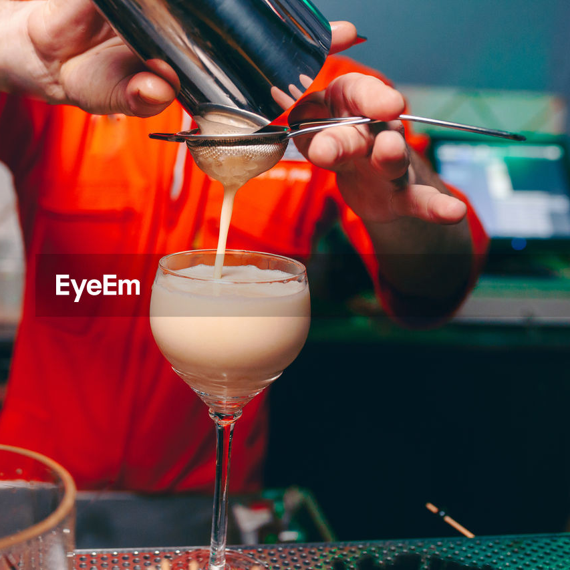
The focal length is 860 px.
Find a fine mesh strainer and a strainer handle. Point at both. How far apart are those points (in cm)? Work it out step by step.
Fine mesh strainer: at (277, 143), depth ~ 49.8 cm
Strainer handle: at (414, 118), depth ~ 46.5 cm
Difference across the image ~ 7.0 cm
Depth difference = 49.8 - 46.5 = 3.3 cm
Distance = sqrt(difference across the image**2 + depth difference**2) = sqrt(7.0**2 + 3.3**2) = 7.7 cm
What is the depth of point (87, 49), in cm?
54.7
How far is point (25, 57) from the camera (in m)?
0.57
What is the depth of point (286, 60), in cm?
47.6
